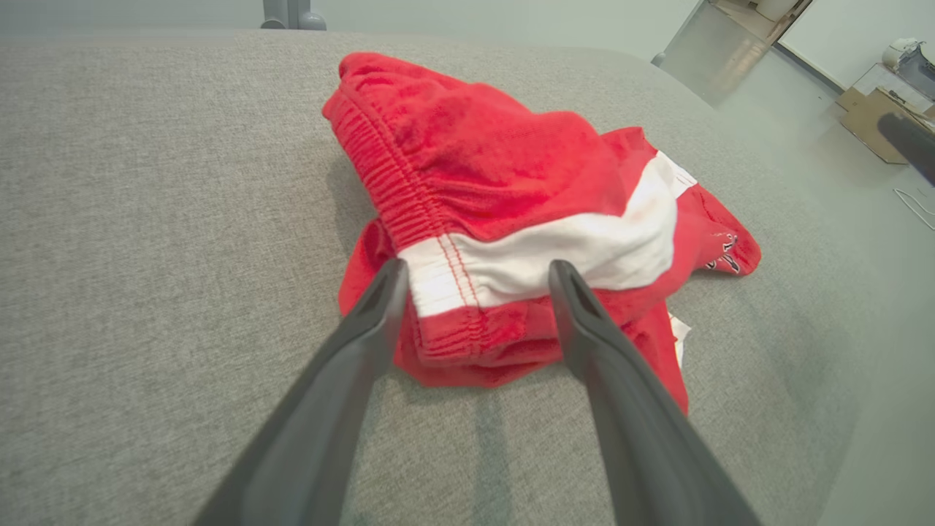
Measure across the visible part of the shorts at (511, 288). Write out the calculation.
Actual span ≈ 10.9 cm
Opposite edges: (483, 387), (562, 112)
Span in the image = √((562 − 483)² + (387 − 112)²) = 286 px
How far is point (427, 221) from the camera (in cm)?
11.0
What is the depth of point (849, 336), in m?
0.28
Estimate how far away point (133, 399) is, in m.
0.11
